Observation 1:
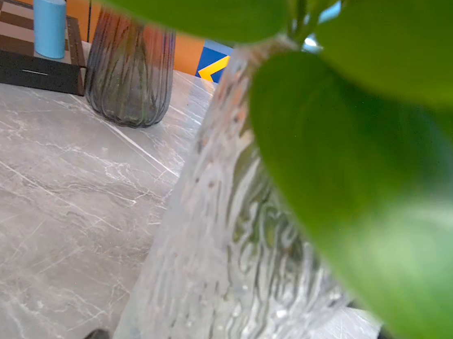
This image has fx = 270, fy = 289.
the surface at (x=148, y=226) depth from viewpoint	10 in
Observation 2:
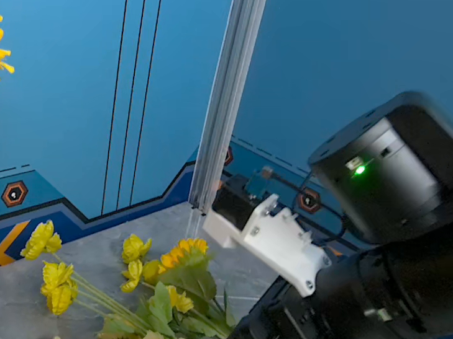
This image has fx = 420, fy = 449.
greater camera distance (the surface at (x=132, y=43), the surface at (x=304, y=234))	The surface at (x=132, y=43)
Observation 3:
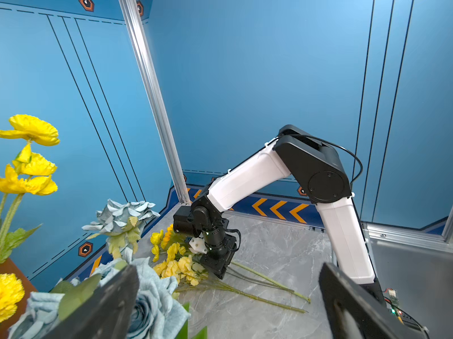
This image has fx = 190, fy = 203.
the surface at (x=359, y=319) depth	3 in
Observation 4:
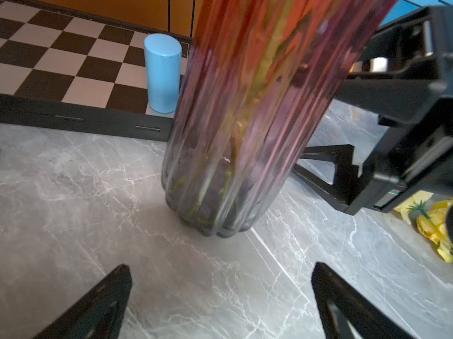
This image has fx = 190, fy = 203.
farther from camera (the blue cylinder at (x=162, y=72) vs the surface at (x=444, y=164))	The blue cylinder at (x=162, y=72)
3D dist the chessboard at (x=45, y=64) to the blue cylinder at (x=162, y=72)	5 in
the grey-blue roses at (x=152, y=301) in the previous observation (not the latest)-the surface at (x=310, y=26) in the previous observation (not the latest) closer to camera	The grey-blue roses at (x=152, y=301) in the previous observation (not the latest)
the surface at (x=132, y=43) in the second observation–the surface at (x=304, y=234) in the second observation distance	18 in
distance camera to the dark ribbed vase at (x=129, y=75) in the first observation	13 in
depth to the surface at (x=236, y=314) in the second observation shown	27 in
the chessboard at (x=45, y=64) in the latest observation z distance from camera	7 in
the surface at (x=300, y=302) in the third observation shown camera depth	19 in
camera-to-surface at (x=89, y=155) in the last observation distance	7 in
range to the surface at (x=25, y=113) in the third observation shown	20 in
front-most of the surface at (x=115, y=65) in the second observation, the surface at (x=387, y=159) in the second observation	The surface at (x=387, y=159) in the second observation
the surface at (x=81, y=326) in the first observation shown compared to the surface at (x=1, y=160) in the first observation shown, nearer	The surface at (x=81, y=326) in the first observation shown
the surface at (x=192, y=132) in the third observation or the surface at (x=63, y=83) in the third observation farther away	The surface at (x=192, y=132) in the third observation
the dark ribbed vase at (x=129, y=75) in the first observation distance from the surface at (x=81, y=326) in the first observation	10 in
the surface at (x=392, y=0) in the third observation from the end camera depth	28 in
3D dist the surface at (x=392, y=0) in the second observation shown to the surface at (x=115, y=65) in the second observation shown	16 in
